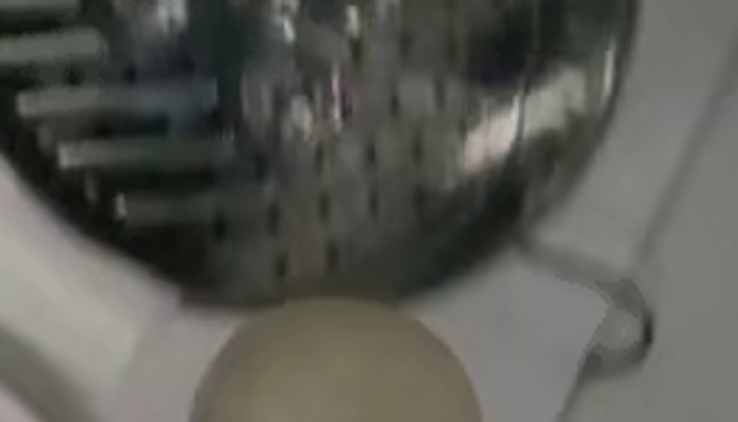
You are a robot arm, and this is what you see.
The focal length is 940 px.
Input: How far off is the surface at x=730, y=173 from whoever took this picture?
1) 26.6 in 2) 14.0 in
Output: 1)
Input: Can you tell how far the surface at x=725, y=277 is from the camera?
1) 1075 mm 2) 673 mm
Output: 2)
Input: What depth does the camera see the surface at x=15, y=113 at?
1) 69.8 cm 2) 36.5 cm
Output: 2)
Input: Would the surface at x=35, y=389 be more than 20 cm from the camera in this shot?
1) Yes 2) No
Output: 1)
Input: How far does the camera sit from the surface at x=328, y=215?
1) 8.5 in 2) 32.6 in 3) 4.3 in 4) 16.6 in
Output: 4)
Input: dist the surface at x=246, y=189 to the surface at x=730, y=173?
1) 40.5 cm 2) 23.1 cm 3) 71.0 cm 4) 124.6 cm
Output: 1)
